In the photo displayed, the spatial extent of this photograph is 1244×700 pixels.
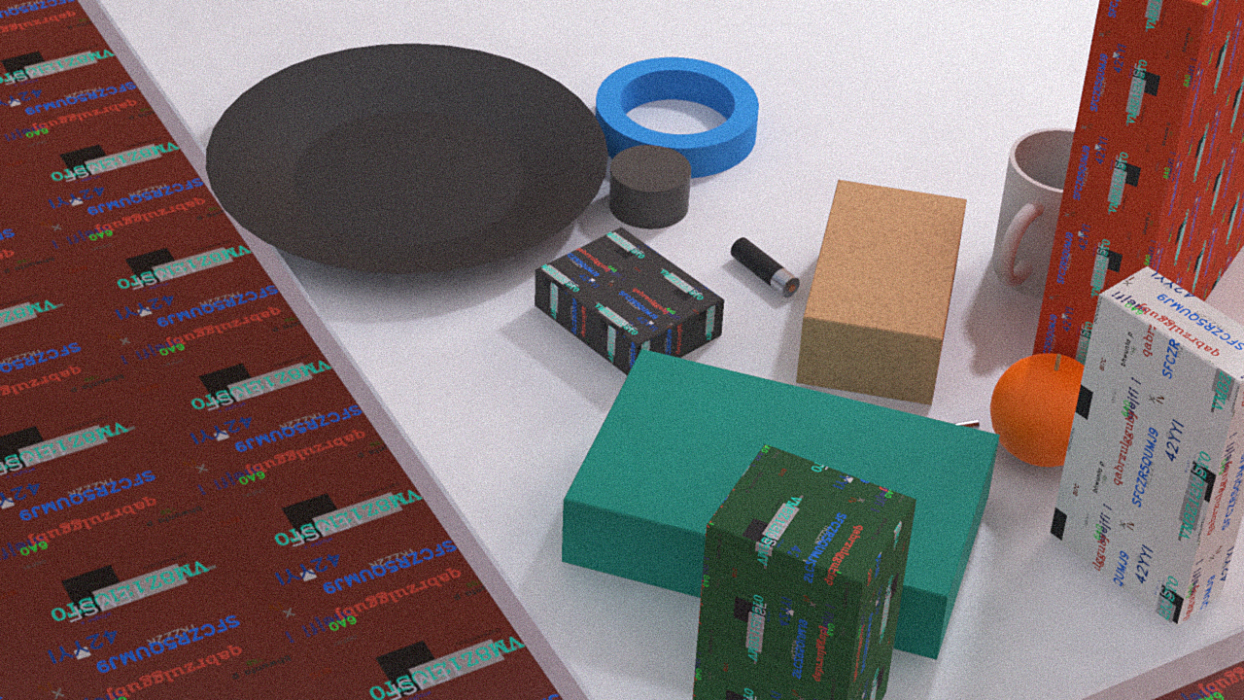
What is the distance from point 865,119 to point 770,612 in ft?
1.874

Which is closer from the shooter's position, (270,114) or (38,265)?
(270,114)

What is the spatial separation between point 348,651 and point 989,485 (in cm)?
94.6

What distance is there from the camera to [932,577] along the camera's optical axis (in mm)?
1214

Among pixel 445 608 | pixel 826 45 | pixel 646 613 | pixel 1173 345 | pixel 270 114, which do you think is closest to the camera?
pixel 1173 345

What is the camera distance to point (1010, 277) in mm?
1429

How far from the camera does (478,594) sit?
2.192 metres

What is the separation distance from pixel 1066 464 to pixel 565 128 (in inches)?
17.64

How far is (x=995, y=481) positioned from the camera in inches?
52.77

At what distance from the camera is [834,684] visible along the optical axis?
3.713 ft

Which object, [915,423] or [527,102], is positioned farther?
[527,102]

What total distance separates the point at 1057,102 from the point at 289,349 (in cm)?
104.5

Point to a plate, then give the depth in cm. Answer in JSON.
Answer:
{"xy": [406, 158], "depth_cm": 155.2}

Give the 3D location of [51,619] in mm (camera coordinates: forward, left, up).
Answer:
(2148, 510, -241)

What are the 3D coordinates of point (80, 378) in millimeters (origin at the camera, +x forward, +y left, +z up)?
(2403, 542, -29)

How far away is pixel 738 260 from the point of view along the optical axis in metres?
1.481

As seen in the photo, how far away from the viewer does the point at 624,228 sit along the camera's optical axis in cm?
146.1

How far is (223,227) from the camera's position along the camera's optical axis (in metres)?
2.604
